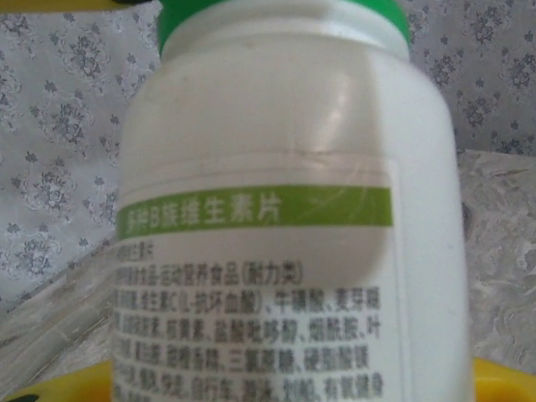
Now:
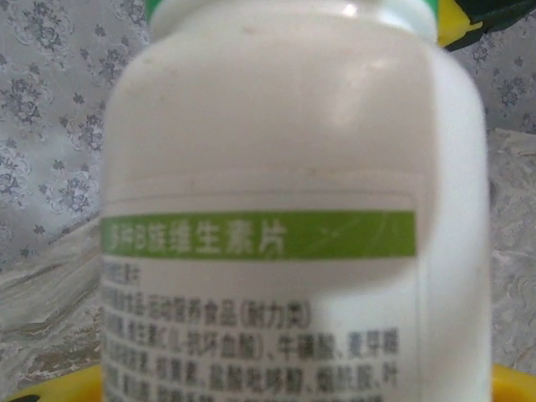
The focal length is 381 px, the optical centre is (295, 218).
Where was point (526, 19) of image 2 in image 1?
[482, 42]
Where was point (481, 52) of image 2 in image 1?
[442, 76]
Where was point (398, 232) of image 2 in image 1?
moved
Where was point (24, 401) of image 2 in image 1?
on the gripper
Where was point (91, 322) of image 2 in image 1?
hidden
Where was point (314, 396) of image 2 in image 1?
moved
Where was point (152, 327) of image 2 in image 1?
moved
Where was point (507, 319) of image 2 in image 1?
[496, 358]
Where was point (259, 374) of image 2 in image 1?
moved
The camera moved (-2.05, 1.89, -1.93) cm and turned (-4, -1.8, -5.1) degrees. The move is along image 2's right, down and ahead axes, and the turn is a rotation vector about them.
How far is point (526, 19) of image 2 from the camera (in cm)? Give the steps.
Same point in image 1: (482, 42)
Lens distortion: small
Corrected for the turn = (482, 42) rotated by (4, 1.8, 5.1) degrees = (521, 24)
Shift in x = 521 - 526 = -5 px, too small to triangulate
Depth: about 54.7 cm
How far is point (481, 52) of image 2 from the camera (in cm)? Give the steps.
Same point in image 1: (442, 76)
Lens distortion: small
Corrected for the turn = (442, 76) rotated by (4, 1.8, 5.1) degrees = (474, 58)
Shift in x = 474 - 481 = -7 px, too small to triangulate
Depth: about 60.9 cm
